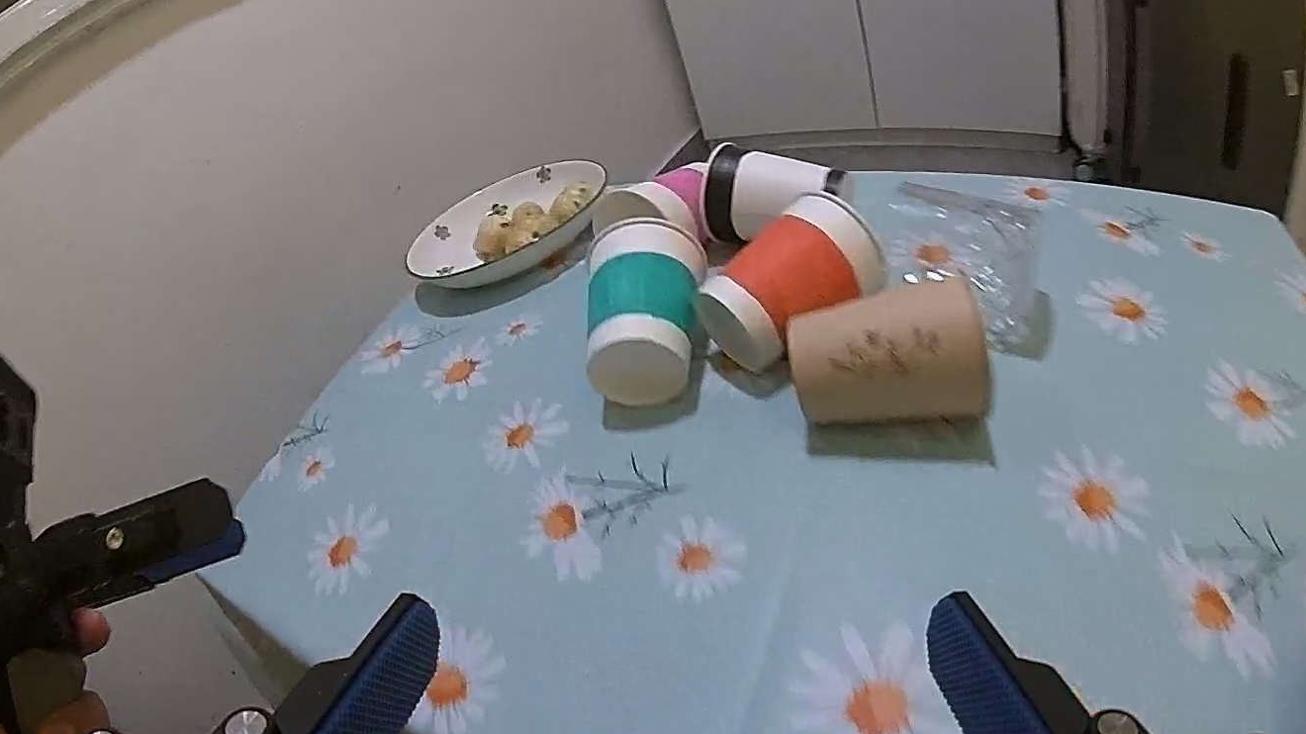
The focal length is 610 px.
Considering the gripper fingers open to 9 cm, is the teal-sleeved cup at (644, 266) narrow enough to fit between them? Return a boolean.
True
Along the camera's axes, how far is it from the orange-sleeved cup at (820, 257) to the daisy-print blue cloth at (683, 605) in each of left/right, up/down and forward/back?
7.2 cm to the left, then 16.4 cm down, then 5.3 cm back
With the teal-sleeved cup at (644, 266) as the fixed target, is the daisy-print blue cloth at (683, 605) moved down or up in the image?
Up
